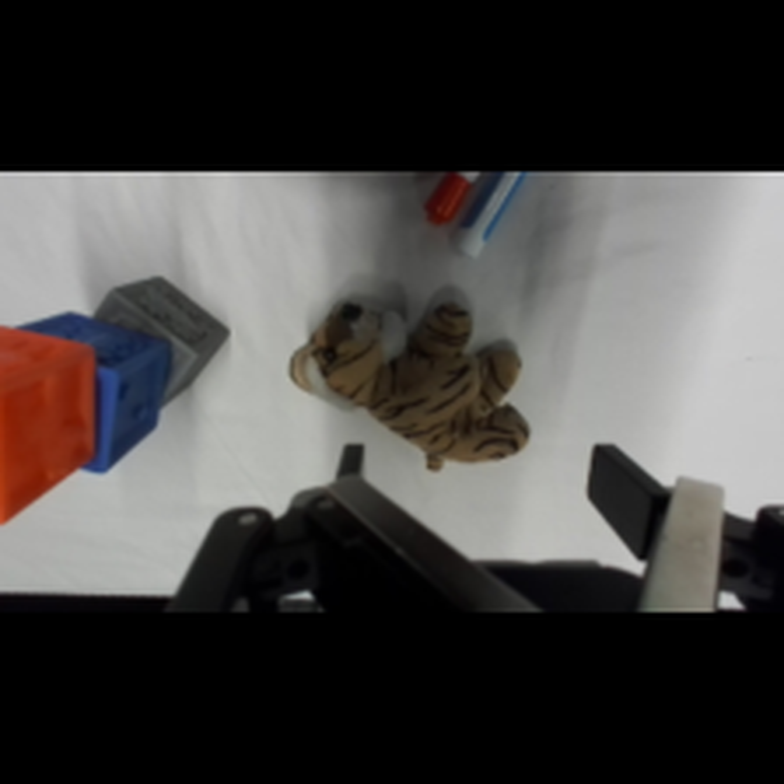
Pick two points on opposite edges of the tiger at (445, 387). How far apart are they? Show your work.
Physical size ≈ 14.0 cm
Opposite edges: (331, 315), (527, 439)
Size in the image = √((527 - 331)² + (439 - 315)²) = 232 px
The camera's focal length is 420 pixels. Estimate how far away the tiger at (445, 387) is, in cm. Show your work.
Depth = focal length × physical size / size in the image = 420 × 14.0 / 232 = 25.3 cm
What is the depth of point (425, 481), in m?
0.33
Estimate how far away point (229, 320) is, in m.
0.28
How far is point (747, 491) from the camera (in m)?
0.33
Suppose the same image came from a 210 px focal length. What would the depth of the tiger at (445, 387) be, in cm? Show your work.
Depth = focal length × physical size / size in the image = 210 × 14.0 / 232 = 12.7 cm
